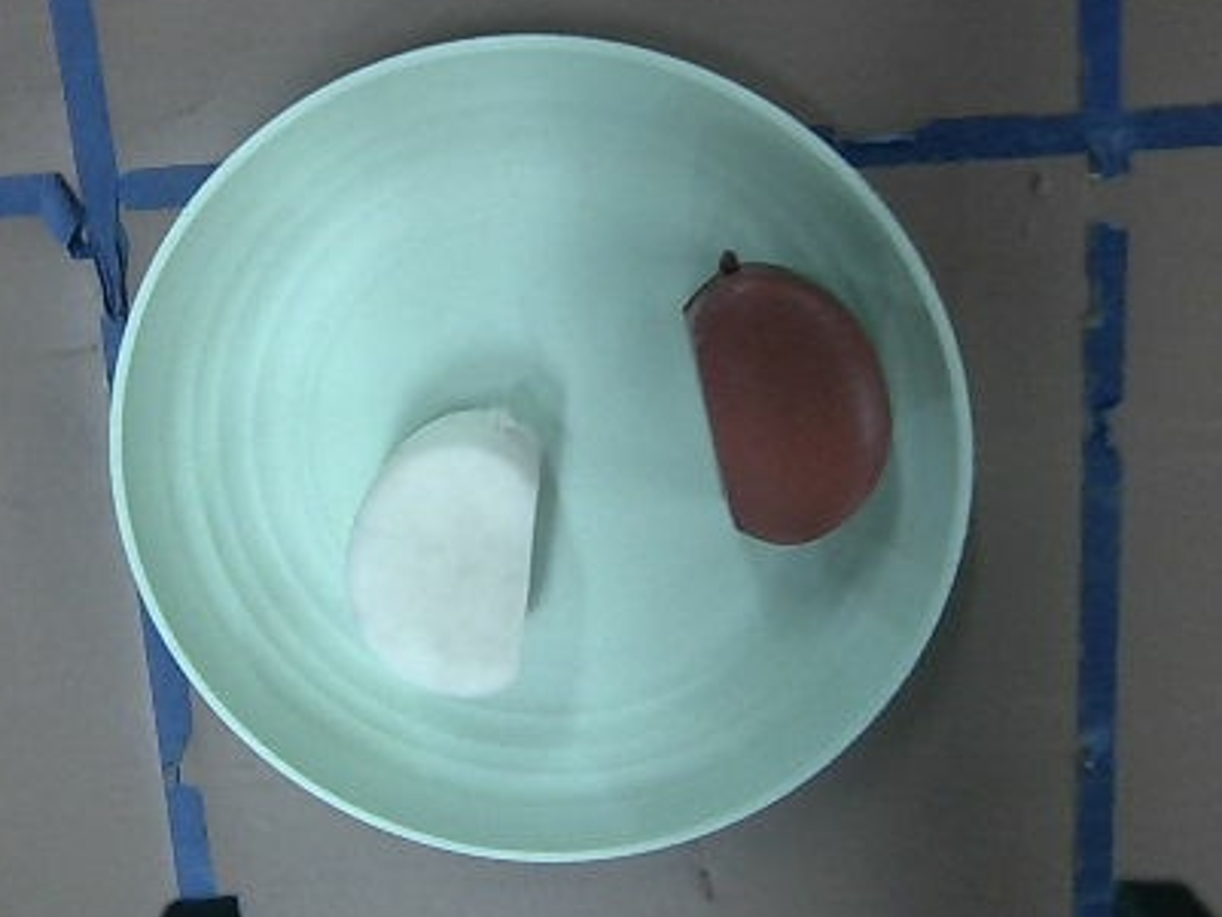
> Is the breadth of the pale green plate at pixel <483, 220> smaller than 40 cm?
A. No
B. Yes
B
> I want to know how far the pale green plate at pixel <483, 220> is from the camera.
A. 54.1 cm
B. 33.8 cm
B
